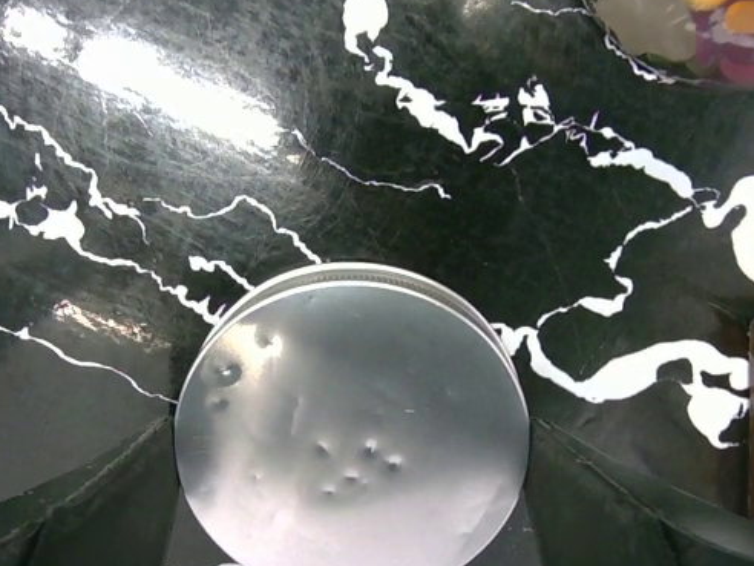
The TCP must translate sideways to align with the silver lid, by 0.1cm to the right.
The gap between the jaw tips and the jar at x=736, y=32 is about 11.0cm.
